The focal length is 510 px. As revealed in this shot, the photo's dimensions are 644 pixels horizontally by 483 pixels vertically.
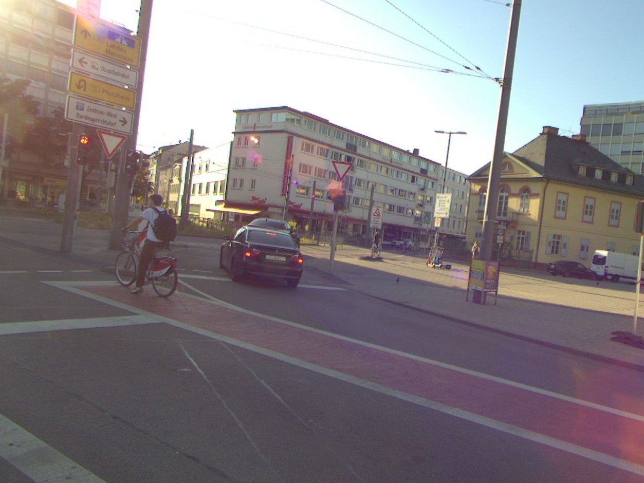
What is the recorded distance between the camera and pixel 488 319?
11.7 meters

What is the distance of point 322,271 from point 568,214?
126 feet

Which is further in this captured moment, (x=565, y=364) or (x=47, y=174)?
(x=47, y=174)

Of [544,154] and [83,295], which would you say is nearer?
[83,295]

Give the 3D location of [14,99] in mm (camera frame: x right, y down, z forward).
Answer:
(-27093, -12142, 48087)

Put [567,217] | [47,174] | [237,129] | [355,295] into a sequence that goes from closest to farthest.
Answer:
[355,295]
[567,217]
[47,174]
[237,129]

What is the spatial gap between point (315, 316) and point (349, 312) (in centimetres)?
122

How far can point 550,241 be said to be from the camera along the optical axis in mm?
48966

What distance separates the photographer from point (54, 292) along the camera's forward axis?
8.74 metres

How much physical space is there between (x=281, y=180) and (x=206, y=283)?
179ft

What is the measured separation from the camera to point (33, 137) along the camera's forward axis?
4684 centimetres

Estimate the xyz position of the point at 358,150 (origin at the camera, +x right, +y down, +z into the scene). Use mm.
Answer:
(5697, -13272, 77179)

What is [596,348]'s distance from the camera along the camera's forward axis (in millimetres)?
9376

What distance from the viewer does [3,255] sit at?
12.7 metres

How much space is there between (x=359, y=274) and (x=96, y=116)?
36.8 ft

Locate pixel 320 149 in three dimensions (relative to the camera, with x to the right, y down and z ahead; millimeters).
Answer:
(-75, -12323, 71390)

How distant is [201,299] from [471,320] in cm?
586

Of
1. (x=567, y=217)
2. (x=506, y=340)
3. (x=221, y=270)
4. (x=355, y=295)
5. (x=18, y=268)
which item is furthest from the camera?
(x=567, y=217)

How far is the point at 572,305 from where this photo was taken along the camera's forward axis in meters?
16.9

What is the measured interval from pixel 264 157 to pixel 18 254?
5620 centimetres

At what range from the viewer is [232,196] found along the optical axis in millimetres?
72322

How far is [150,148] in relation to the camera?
36.4m

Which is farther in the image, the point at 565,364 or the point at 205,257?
the point at 205,257
